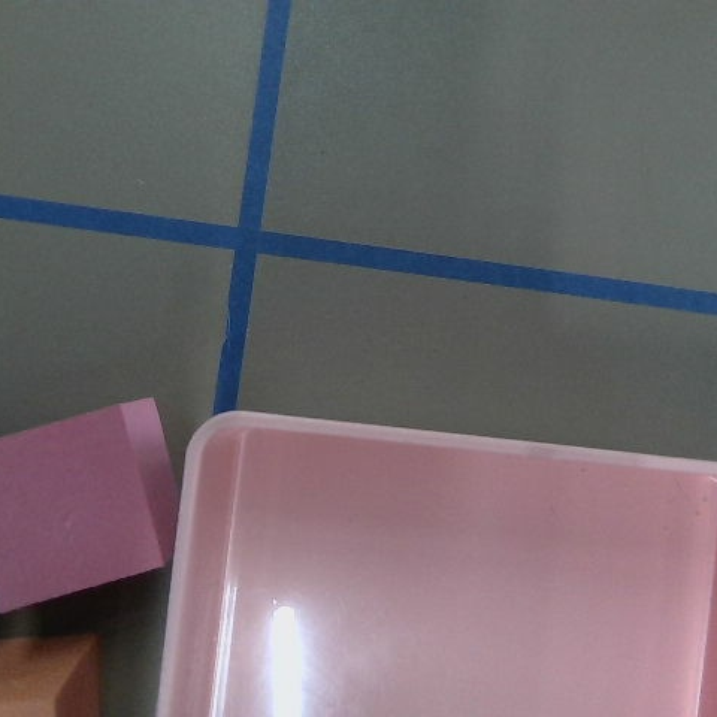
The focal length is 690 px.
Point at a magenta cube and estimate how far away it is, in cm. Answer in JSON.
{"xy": [64, 501], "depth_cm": 24.4}
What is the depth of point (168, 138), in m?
0.30
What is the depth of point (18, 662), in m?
0.28
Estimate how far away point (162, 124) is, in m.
0.30
